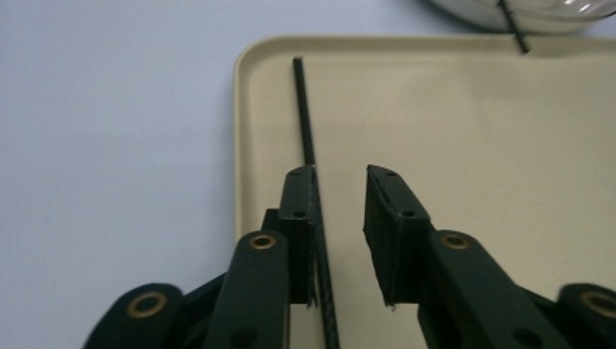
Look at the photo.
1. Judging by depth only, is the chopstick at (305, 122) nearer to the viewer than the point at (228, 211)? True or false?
False
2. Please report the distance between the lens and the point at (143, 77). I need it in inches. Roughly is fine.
7 in
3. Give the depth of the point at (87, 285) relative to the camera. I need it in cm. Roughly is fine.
12 cm
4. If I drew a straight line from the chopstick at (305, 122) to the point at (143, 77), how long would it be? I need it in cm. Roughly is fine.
10 cm
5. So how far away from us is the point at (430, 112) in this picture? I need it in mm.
188 mm
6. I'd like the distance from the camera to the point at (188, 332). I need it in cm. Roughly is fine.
6 cm
